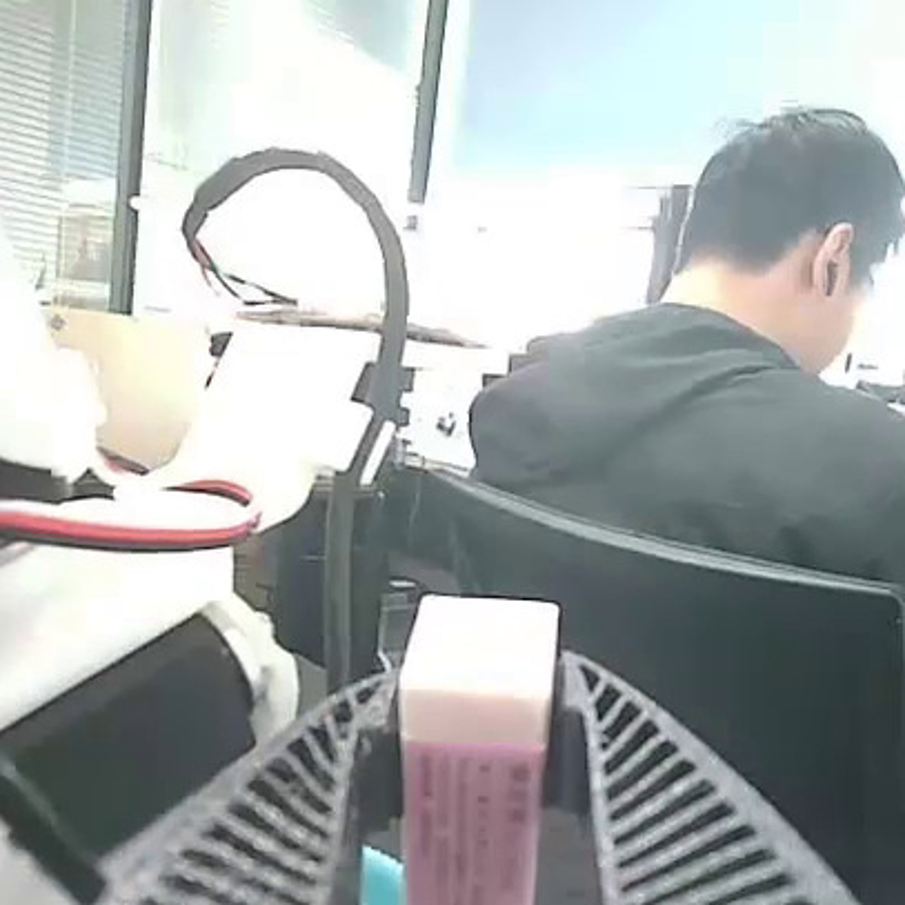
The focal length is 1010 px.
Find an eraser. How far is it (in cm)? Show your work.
Pixel: (476, 830)
Edges: (402, 801), (539, 814)
Apparent size = sqrt((539 - 402)^2 + (814 - 801)^2) = 138 px
Real size ≈ 1.7 cm
Distance = focal length * real size / apparent size = 1010 * 1.7 / 138 = 12.4 cm
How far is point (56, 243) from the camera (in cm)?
290.7
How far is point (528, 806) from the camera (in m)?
0.123
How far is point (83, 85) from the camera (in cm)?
288.4
